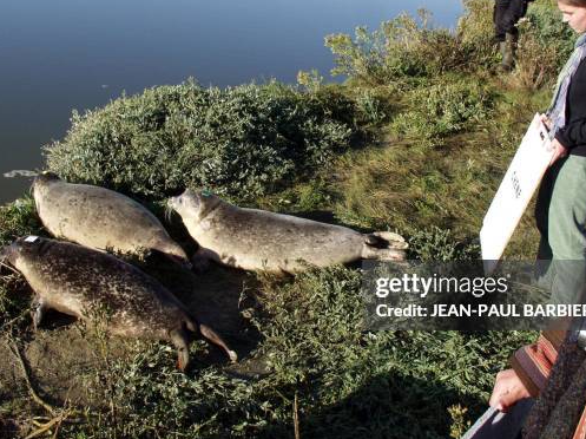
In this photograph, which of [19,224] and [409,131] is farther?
[409,131]

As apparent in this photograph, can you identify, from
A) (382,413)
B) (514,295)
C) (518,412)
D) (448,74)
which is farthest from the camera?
(448,74)

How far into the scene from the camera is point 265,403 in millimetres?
3533

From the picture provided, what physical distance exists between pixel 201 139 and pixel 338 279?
251 centimetres

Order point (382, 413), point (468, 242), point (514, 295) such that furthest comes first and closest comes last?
point (468, 242), point (514, 295), point (382, 413)

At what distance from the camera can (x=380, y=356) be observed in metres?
3.87

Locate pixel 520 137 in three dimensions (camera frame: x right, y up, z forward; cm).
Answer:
(272, 98, 734)

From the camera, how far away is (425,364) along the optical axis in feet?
12.5

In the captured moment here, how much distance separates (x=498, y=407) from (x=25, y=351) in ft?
10.1

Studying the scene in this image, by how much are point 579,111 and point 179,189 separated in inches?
145

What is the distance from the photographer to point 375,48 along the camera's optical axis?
9.37m

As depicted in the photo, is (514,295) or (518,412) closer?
(518,412)

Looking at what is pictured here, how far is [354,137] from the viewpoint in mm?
7392

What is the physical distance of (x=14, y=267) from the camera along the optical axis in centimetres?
450

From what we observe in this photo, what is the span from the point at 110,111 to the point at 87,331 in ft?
10.7

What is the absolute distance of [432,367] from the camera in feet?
12.4

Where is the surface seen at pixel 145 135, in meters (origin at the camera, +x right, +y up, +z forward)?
(-1.51, 0.86, 6.31)

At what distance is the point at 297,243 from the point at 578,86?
7.42ft

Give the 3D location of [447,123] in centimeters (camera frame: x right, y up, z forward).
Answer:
(187, 117, 743)

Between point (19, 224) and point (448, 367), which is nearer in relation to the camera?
point (448, 367)

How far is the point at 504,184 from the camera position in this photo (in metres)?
4.39

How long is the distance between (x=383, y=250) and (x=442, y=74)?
523cm

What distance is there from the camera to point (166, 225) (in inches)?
216
